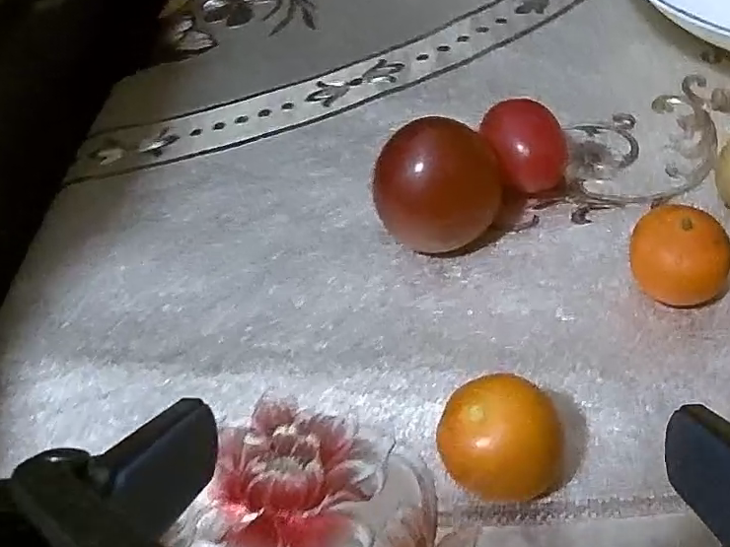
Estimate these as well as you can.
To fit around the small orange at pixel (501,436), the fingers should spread 1.2 inches.
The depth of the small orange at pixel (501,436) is 6.5 inches.
